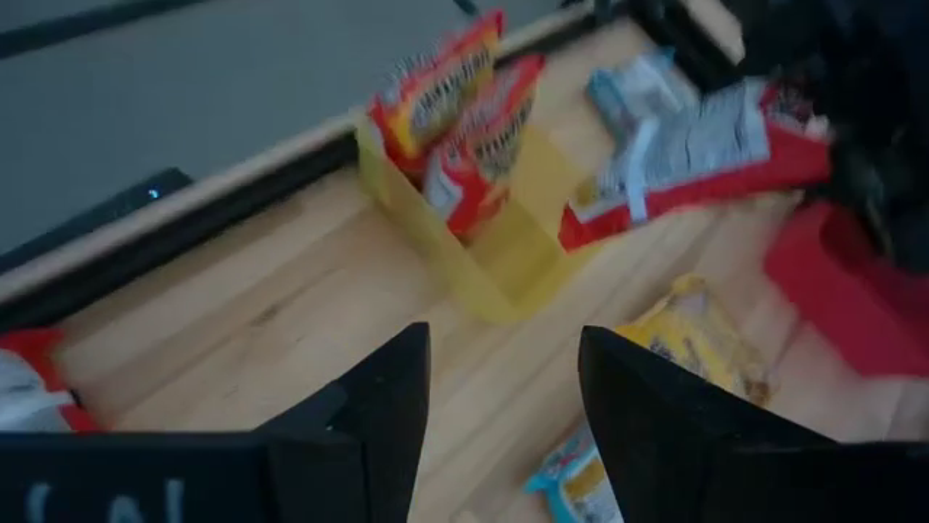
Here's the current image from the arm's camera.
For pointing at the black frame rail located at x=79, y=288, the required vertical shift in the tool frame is down.
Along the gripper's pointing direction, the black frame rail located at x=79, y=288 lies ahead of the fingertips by 15.4cm.
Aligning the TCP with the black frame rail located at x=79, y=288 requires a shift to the left.
